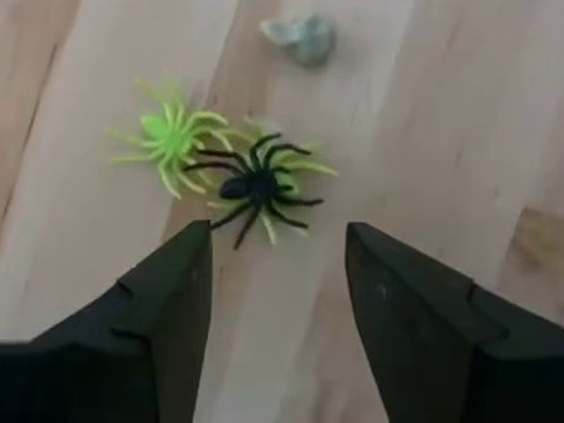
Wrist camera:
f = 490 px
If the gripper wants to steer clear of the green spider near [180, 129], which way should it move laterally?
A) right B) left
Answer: A
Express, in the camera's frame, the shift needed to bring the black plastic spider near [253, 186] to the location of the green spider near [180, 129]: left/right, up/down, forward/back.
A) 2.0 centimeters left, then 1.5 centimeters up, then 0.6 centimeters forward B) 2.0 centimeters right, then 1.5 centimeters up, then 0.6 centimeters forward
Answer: A
